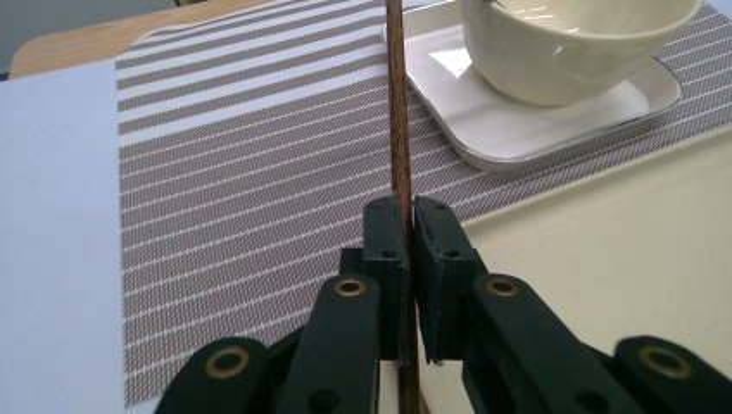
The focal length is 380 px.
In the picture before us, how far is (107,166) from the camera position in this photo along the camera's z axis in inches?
8.76

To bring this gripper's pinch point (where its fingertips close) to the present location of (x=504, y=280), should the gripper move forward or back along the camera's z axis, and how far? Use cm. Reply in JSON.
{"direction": "back", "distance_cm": 4.0}

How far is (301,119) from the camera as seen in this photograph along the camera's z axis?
9.38 inches

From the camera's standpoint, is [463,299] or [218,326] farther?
[218,326]

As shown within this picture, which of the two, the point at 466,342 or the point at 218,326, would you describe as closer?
the point at 466,342

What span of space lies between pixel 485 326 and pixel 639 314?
143 millimetres

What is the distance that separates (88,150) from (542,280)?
0.883 ft

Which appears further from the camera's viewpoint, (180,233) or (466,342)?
(180,233)

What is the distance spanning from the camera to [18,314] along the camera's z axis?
174 millimetres

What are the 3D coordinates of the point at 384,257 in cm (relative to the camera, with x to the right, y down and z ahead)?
(0.4, 1.1, 7.8)

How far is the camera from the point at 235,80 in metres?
0.26

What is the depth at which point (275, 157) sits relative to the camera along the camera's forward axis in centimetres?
22.2

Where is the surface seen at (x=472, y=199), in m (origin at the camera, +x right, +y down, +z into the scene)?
(0.057, -0.004, 0.202)

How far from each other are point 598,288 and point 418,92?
0.470 ft

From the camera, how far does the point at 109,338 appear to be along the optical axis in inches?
6.55

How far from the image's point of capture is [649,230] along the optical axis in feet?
0.61

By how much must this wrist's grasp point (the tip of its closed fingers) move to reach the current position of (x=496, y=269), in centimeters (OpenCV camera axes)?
(5.2, 2.2, 6.4)

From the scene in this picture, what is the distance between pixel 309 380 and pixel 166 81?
0.28 meters

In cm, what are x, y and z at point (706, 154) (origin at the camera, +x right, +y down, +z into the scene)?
(19.1, -3.0, 20.9)

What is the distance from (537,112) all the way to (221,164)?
19.5 centimetres

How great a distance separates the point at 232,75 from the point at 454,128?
0.527ft

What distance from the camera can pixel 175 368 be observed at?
159mm

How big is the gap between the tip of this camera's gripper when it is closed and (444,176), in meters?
0.11

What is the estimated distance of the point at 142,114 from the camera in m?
0.24

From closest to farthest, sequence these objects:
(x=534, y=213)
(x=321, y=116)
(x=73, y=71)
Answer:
(x=534, y=213)
(x=321, y=116)
(x=73, y=71)

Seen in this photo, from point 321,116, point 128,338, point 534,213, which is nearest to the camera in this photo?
point 128,338

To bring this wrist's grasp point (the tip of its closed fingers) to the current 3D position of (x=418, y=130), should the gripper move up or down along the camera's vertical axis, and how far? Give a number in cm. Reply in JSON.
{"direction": "up", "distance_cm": 5.5}
